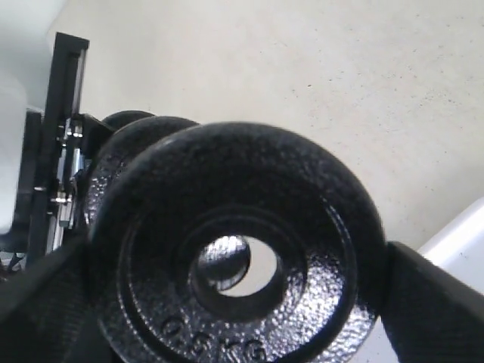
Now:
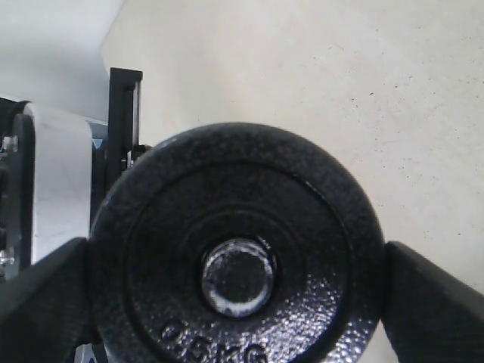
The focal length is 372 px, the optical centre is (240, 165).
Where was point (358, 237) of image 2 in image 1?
moved
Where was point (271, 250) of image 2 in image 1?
moved
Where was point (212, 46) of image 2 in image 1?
[163, 37]
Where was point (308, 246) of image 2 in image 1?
moved
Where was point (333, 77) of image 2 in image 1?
[276, 70]
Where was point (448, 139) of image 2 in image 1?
[372, 125]
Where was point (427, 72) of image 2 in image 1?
[356, 68]
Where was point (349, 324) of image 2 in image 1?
moved
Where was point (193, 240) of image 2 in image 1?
moved
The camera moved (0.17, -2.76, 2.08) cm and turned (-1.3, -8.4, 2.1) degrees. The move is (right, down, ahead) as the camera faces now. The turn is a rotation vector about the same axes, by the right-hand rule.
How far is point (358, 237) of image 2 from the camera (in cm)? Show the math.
In image 1: it moved, so can't triangulate
Depth by eye ≈ 9.5 cm
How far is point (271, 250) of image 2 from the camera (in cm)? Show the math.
In image 1: it moved, so can't triangulate
Depth by eye ≈ 9.2 cm
